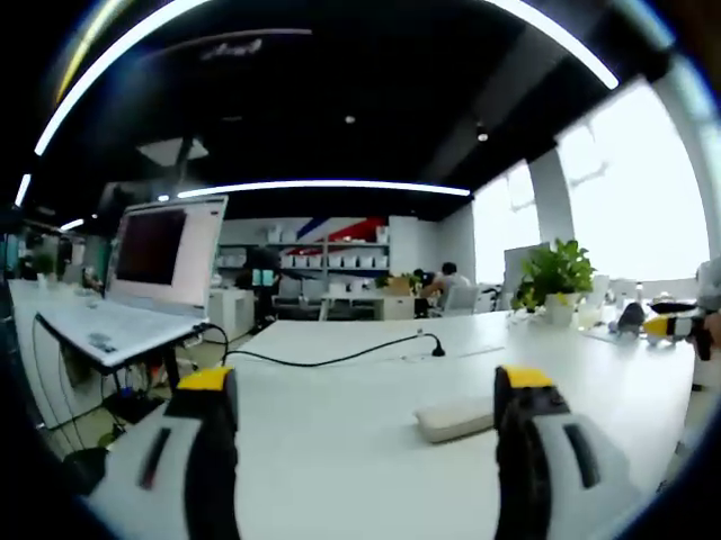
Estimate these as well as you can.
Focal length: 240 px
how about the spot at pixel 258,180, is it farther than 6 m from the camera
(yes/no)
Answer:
no
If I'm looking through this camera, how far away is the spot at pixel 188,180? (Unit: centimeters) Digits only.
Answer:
324.1
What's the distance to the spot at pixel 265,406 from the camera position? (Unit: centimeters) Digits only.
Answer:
28.5
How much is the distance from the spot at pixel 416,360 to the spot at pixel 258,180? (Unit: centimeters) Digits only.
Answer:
425.2
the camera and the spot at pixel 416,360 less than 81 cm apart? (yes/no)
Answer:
yes
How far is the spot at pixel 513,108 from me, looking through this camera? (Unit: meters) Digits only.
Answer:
1.804
